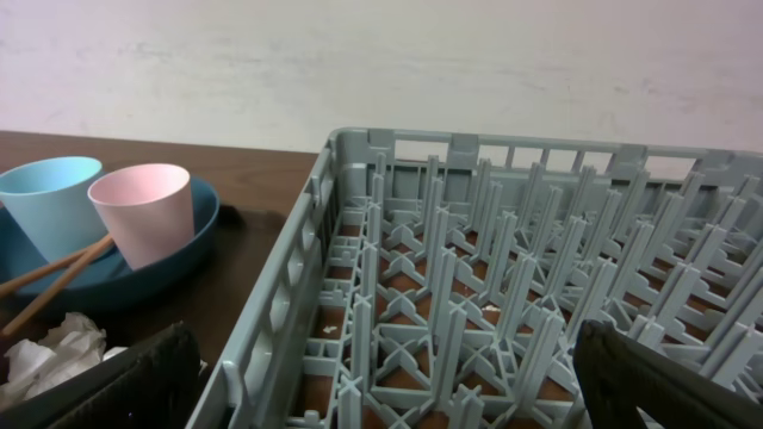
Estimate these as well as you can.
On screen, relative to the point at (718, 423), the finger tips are higher.
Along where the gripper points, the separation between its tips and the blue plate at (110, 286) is 161 millimetres.
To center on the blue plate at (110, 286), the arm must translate left.
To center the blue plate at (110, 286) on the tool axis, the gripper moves 198 millimetres to the left and 95 millimetres down.
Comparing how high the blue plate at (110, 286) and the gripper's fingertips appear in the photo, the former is higher.
